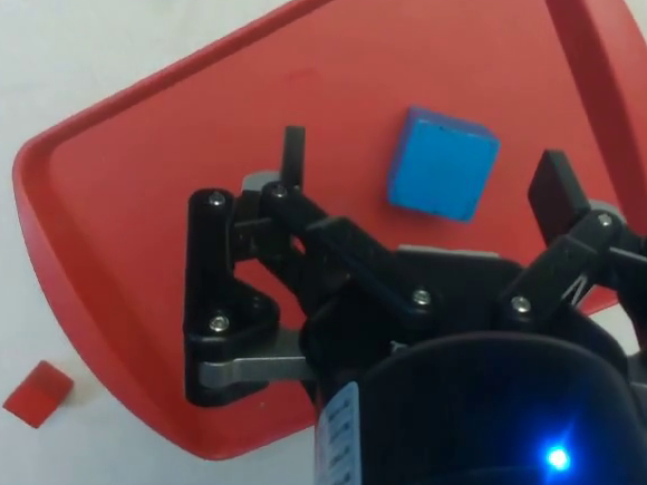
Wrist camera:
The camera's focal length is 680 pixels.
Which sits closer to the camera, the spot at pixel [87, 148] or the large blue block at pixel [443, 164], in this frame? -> Should be the large blue block at pixel [443, 164].
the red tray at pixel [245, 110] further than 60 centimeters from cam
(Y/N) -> N
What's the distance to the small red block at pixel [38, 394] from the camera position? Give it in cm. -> Around 46.8 centimeters.
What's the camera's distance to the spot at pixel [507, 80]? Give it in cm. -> Somewhere near 40.8 centimeters.
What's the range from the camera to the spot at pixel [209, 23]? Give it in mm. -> The camera is 404 millimeters from the spot at pixel [209, 23].
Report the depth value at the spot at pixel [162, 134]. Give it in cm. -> Roughly 42.5 centimeters from the viewpoint.
